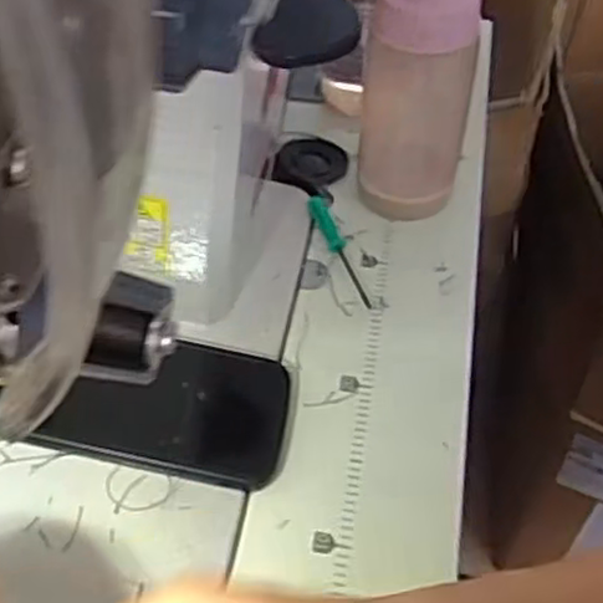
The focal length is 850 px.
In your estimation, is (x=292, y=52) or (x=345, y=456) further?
(x=345, y=456)

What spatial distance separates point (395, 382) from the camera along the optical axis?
509 millimetres

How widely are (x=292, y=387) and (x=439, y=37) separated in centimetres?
21.8

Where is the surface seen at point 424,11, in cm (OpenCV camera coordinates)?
(6.9, -16.3, 47.5)

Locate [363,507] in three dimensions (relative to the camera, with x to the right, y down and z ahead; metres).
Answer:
(0.033, 0.110, 0.464)

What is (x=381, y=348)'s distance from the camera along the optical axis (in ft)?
1.725

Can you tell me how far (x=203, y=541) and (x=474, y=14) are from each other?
1.074 ft

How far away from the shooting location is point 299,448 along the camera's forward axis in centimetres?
48.5

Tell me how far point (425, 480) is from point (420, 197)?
7.90 inches

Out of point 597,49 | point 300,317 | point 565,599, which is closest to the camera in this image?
point 565,599

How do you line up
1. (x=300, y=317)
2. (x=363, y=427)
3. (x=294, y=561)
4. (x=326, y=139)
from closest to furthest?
(x=294, y=561) < (x=363, y=427) < (x=300, y=317) < (x=326, y=139)

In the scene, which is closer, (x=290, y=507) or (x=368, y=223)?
(x=290, y=507)

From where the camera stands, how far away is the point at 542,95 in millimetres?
778

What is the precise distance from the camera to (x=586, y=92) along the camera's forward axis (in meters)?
1.303

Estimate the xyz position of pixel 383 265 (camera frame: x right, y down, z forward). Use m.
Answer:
(0.055, -0.024, 0.571)

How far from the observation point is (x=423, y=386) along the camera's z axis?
506mm

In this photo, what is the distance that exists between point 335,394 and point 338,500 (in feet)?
0.214

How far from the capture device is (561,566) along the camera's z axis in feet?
1.228

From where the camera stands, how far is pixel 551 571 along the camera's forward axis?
1.214 feet

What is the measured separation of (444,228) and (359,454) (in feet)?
0.605

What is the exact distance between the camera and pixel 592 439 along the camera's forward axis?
36.42 inches

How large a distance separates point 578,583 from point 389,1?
318 mm
